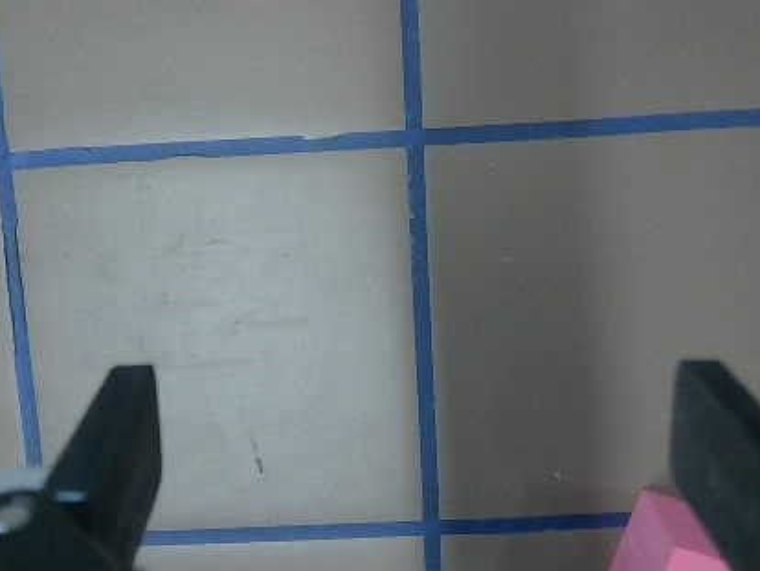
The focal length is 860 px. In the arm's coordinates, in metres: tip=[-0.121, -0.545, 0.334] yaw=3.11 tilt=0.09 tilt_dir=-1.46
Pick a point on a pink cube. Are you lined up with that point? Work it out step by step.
Pink cube: pixel (670, 570)
Where the gripper would land: (394, 171)
Error right in the picture ≈ 0.143 m
Error up in the picture ≈ -0.206 m
Picture right, in the arm's axes = (cos(yaw), sin(yaw)) = (cos(3.11), sin(3.11)) = (-1.000, 0.032)
Picture up, in the arm's axes = (-sin(yaw), cos(yaw)) = (-0.032, -1.000)
Move = error right · picture right + error up · picture up = 0.143 · (-1.000, 0.032) + (-0.206) · (-0.032, -1.000) = (-0.136, 0.211) m
Target = tip + move = (-0.121, -0.545) + (-0.136, 0.211) = (-0.257, -0.334) m
Distance to move = √((-0.136)² + 0.211²) = 0.251 m
Lined up (within 0.02 m)? 0.251 ≥ 0.02, so no
